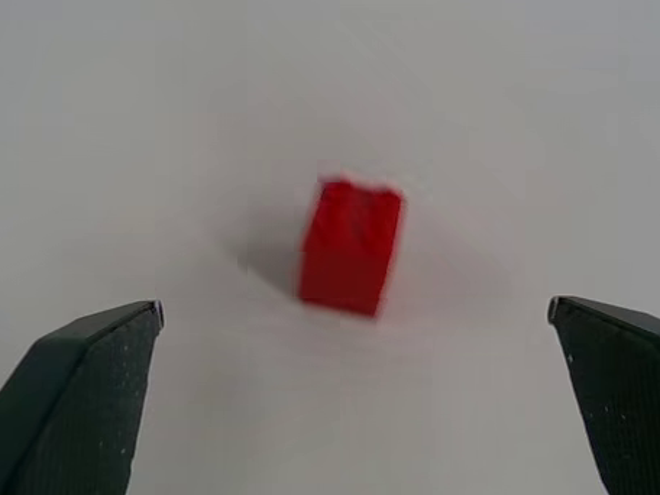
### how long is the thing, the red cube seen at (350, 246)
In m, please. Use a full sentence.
The longest visible dimension of the red cube seen at (350, 246) is 0.044 meters.

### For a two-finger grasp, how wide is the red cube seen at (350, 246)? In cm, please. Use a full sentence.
From the image, the width of the red cube seen at (350, 246) is estimated at 2.9 centimeters.

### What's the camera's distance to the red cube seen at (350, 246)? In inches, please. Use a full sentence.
From where the picture was taken, the red cube seen at (350, 246) is about 7.1 inches away.

